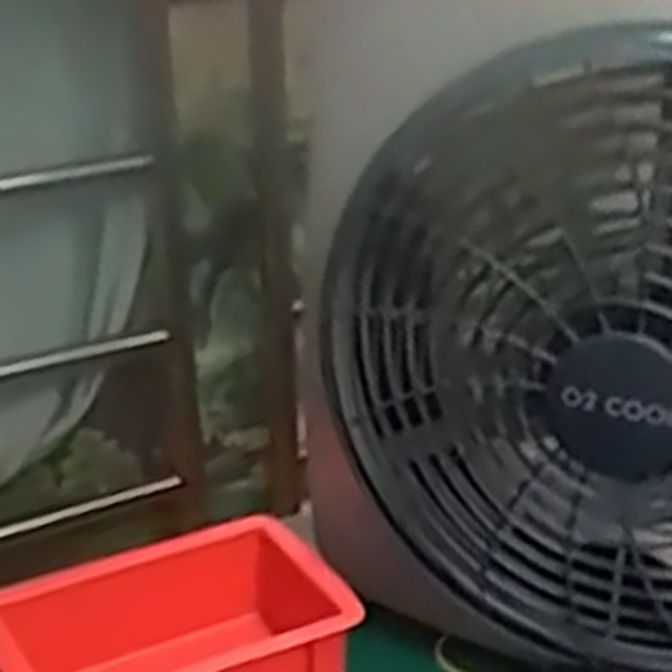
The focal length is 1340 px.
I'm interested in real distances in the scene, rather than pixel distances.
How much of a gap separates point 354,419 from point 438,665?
122 mm

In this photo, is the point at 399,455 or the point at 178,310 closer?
the point at 399,455

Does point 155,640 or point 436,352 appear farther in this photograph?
point 155,640

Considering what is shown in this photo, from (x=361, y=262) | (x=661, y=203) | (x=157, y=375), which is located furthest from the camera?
(x=157, y=375)

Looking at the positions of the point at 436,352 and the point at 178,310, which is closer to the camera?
the point at 436,352

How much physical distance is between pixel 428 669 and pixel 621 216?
0.222m

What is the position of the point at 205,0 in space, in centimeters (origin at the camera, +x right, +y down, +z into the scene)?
(-13.7, -34.6, 144.3)

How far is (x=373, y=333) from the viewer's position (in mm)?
585

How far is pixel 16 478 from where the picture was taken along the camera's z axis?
63.79 inches

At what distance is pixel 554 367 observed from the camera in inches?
20.92

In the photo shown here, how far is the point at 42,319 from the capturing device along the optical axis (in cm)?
155.9

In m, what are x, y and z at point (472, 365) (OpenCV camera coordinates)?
(0.057, 0.013, 0.570)

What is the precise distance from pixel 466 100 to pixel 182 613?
267mm

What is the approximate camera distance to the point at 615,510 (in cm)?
55.8

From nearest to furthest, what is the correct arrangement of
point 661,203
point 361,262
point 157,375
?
point 661,203 → point 361,262 → point 157,375

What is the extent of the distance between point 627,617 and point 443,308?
0.553 ft

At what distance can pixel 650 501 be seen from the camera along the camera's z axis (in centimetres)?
55.0

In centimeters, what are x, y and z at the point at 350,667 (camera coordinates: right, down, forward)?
(0.7, 15.1, 60.2)

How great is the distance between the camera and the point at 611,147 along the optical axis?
51.3 cm

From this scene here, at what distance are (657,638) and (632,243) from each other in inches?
7.41

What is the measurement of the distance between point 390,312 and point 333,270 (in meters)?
0.033

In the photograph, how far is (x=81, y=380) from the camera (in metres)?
1.590

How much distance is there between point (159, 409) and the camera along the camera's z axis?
5.458 ft
